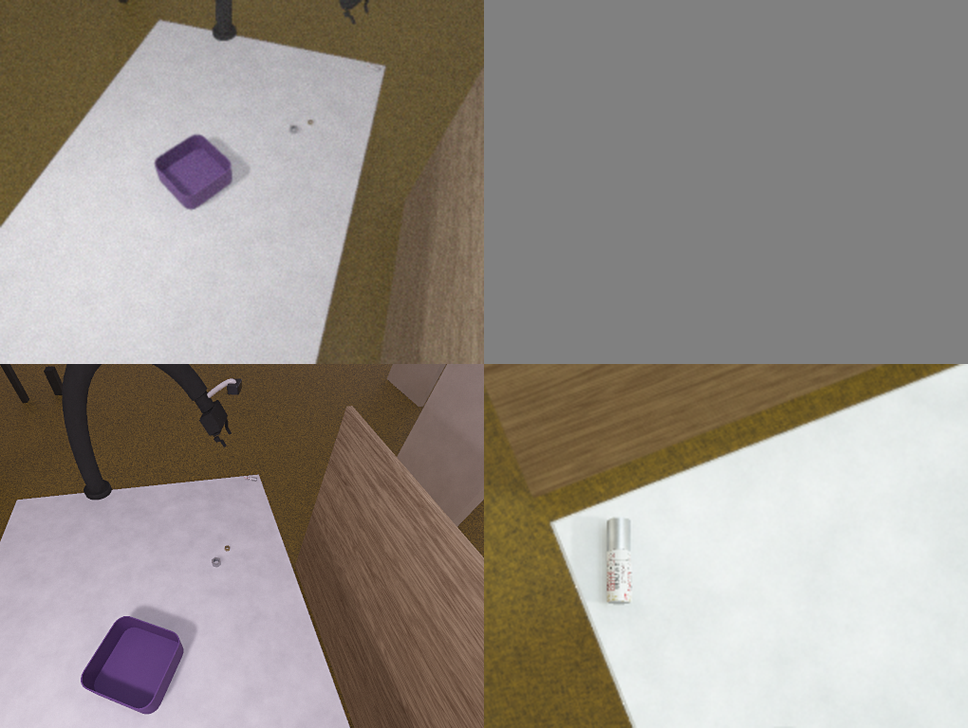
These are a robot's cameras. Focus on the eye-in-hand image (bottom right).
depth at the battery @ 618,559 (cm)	30
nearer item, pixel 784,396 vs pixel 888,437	pixel 888,437
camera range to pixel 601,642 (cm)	30
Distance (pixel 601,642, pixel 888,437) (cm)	22
